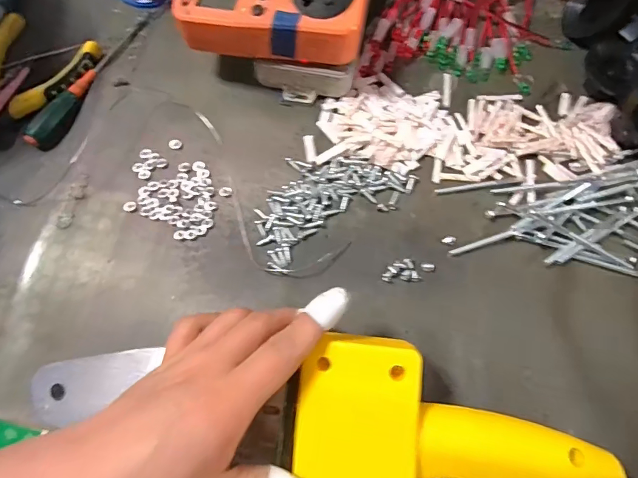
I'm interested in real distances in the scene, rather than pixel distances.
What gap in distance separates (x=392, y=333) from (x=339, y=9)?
21.4 cm

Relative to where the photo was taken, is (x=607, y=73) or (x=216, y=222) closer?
(x=216, y=222)

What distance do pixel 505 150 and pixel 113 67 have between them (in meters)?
0.31

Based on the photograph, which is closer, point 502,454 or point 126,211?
point 502,454

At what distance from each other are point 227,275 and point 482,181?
0.19 metres

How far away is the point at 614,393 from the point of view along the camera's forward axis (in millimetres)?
272

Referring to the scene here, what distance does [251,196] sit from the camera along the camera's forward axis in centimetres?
30.7

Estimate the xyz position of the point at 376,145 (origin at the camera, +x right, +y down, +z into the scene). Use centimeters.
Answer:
(4.0, -6.7, 31.0)

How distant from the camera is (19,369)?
0.26 metres

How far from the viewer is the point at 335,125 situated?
31.8 cm

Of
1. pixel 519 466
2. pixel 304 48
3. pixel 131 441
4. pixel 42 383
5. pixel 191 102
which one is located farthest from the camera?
pixel 191 102

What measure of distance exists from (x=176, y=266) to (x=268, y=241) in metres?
0.07

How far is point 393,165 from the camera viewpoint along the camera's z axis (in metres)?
0.31

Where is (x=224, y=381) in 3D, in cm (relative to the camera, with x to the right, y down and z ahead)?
(-4.4, 6.5, 19.4)

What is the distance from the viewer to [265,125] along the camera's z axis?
1.069 feet

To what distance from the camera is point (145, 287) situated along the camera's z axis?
0.28 metres

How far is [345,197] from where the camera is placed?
0.31 m

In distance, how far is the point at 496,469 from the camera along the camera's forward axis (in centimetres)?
21.9

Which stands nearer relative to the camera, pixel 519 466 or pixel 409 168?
pixel 519 466

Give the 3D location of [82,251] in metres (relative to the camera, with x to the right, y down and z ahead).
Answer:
(-0.165, 0.008, 0.286)

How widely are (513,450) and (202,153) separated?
10.51 inches

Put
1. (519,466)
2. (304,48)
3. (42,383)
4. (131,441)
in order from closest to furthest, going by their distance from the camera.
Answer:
(131,441) < (519,466) < (42,383) < (304,48)

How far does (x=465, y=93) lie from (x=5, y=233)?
0.36 meters
